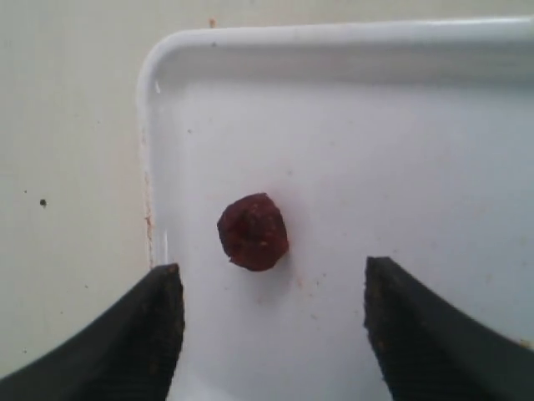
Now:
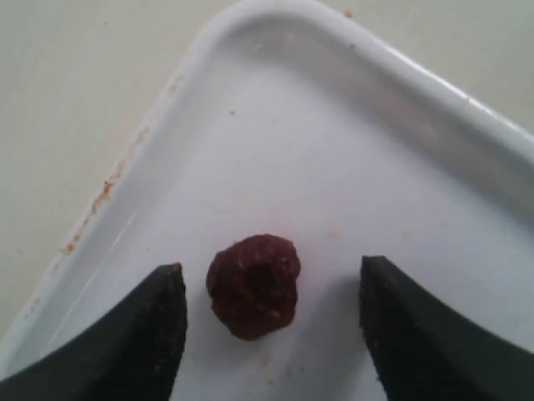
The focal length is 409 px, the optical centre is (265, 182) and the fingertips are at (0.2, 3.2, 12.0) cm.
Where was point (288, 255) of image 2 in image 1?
[259, 202]
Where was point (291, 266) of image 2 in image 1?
[264, 208]
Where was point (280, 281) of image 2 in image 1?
[254, 222]
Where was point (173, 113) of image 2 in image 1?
[153, 154]
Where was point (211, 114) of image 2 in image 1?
[177, 140]
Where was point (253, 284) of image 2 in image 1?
[243, 233]
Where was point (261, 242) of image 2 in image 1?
[237, 204]
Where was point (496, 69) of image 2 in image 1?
out of view
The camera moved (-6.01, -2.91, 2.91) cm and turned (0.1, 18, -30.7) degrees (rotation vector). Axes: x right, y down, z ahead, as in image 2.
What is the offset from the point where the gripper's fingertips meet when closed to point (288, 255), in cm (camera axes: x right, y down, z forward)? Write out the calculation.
In image 1: (259, 202)
Lens distortion: small
With the camera's turn undone = (259, 202) rotated by (-0.1, -18, 30.7) degrees = (121, 162)
Parallax in x = 121 - 288 = -167 px
Pixels from centre = 121 - 265 = -144 px
Depth = (focal length * move right - pixels from centre * move ahead) / parallax = (409 * (-6.01) - (-144) * 2.91) / (-167) = (-2458.09 - (-419.04)) / (-167) = -2039.05 / (-167) = 12.2 cm
Right of the camera = (x - centre x) * depth / focal length = (288 - 265) * 12.2 / 409 = 0.7 cm
Down from the camera = (y - centre y) * depth / focal length = (255 - 182) * 12.2 / 409 = 2.2 cm
Offset = (right, down, depth) - fingertips = (0.7, 2.2, 12.2) - (0.2, 3.2, 12.0) = (0.5, -1.0, 0.2) cm
Between the fingers? maybe
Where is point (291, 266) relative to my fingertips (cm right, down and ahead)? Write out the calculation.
In image 1: (264, 208)
Lens distortion: small
With the camera's turn undone = (264, 208) rotated by (-0.1, -18, 30.7) degrees = (123, 171)
Parallax in x = 123 - 291 = -168 px
Pixels from centre = 123 - 265 = -142 px
Depth = (focal length * move right - pixels from centre * move ahead) / parallax = (409 * (-6.01) - (-142) * 2.91) / (-168) = (-2458.09 - (-413.22)) / (-168) = -2044.87 / (-168) = 12.2 cm
Right of the camera = (x - centre x) * depth / focal length = (291 - 265) * 12.2 / 409 = 0.8 cm
Down from the camera = (y - centre y) * depth / focal length = (266 - 182) * 12.2 / 409 = 2.5 cm
Offset = (right, down, depth) - fingertips = (0.8, 2.5, 12.2) - (0.2, 3.2, 12.0) = (0.6, -0.7, 0.2) cm
Between the fingers? yes
